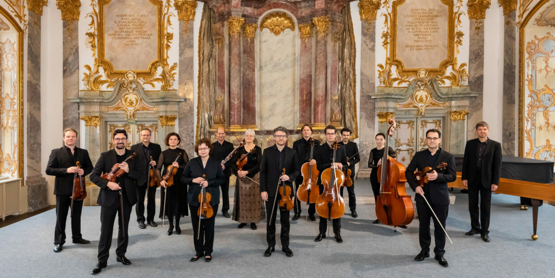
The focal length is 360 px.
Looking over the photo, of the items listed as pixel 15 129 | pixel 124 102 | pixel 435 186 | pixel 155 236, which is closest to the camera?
pixel 435 186

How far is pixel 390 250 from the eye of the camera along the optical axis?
14.6ft

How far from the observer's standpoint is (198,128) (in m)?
8.89

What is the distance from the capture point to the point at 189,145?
29.2ft

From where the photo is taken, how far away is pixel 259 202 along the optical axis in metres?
5.44

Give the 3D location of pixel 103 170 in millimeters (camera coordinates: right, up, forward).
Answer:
(-1825, -330, 3820)

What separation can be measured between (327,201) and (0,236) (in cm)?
459

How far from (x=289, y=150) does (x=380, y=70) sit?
225 inches

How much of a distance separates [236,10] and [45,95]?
4.72 m

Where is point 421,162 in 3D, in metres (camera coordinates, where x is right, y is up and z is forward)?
(1.62, -0.27, 4.09)

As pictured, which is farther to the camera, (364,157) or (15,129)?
(364,157)

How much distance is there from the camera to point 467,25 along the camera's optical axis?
8891 millimetres

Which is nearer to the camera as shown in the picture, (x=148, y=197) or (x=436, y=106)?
(x=148, y=197)

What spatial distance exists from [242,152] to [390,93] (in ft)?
16.1

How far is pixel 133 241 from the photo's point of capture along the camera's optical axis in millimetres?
4812

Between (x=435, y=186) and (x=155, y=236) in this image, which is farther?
(x=155, y=236)

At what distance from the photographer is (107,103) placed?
856cm

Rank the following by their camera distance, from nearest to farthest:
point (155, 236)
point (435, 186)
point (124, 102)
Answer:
point (435, 186) → point (155, 236) → point (124, 102)

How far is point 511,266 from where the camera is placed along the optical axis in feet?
13.0

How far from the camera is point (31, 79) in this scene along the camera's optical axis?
743 centimetres

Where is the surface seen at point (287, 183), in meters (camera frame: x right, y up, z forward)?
(0.12, -0.52, 4.25)

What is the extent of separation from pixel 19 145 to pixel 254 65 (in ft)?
17.7

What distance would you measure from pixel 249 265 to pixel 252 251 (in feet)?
1.40
